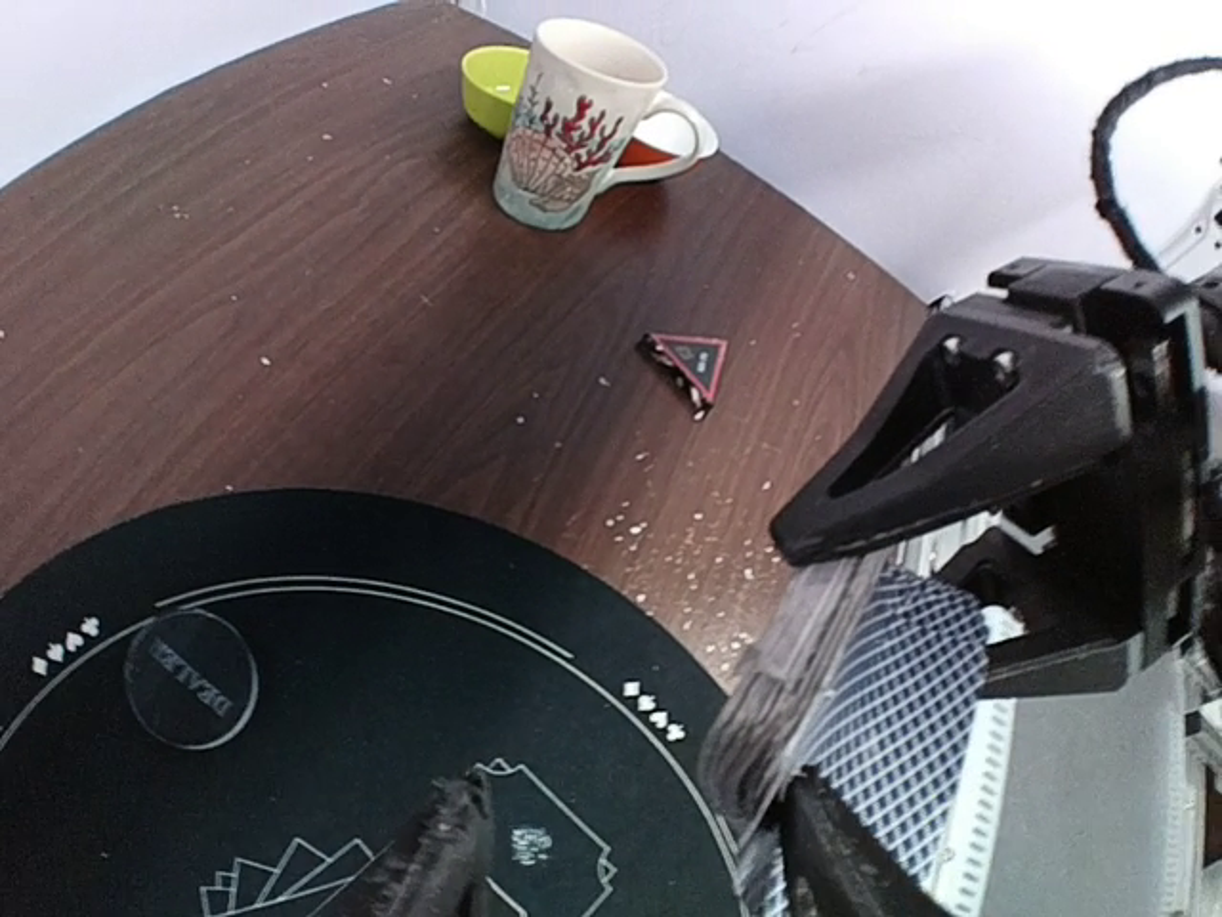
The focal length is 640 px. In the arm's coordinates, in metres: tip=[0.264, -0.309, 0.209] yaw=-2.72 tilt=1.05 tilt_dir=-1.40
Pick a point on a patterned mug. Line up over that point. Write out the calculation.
Patterned mug: at (596, 81)
Where the gripper would land: (463, 820)
Gap right in the image ≈ -0.001 m
Gap up in the image ≈ 0.379 m
Image right, in the arm's axes = (cos(yaw), sin(yaw)) = (cos(-2.72), sin(-2.72)) = (-0.912, -0.409)
Image up, in the arm's axes = (-sin(yaw), cos(yaw)) = (0.409, -0.912)
Move = gap right × image right + gap up × image up = -0.001 × (-0.912, -0.409) + 0.379 × (0.409, -0.912) = (0.156, -0.345) m
New position = tip + move = (0.264, -0.309) + (0.156, -0.345) = (0.420, -0.654) m
Length of the move = √(0.156² + (-0.345)²) = 0.379 m
Lined up before the move (within 0.02 m)? 0.379 ≥ 0.02, so no
